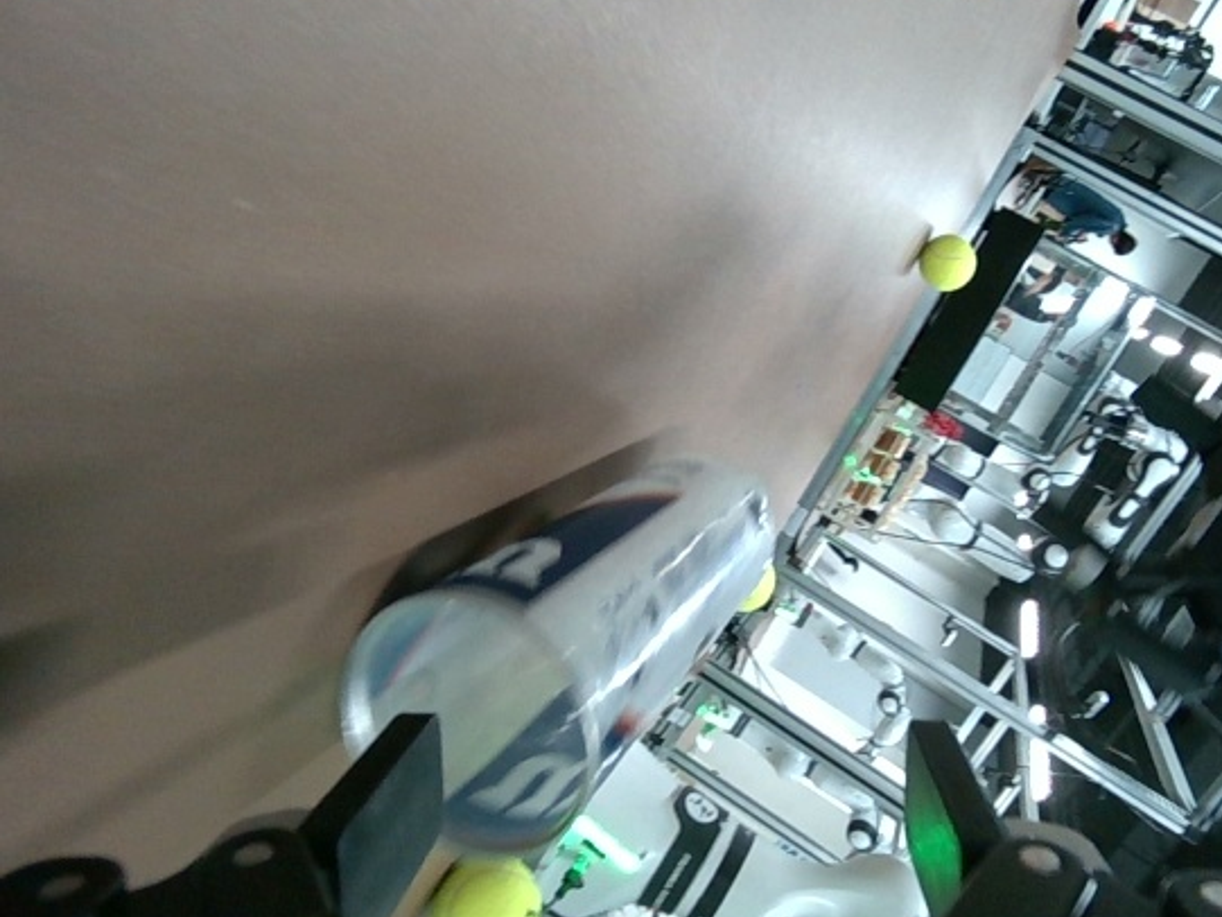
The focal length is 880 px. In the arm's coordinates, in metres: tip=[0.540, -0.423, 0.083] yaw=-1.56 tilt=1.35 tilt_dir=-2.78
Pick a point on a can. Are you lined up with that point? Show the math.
Can: at (545, 640)
Spot straight below the gripper: (295, 518)
Gap right in the image ≈ 0.007 m
Gap up in the image ≈ -0.037 m
Image right, in the arm's axes = (cos(yaw), sin(yaw)) = (cos(-1.56), sin(-1.56)) = (0.011, -1.000)
Image up, in the arm's axes = (-sin(yaw), cos(yaw)) = (1.000, 0.011)
Move = gap right * image right + gap up * image up = 0.007 * (0.011, -1.000) + (-0.037) * (1.000, 0.011) = (-0.037, -0.007) m
Target = tip + move = (0.540, -0.423) + (-0.037, -0.007) = (0.503, -0.430) m
Length of the move = sqrt((-0.037)^2 + (-0.007)^2) = 0.038 m
Lined up (within 0.02 m)? 0.038 >= 0.02, so no
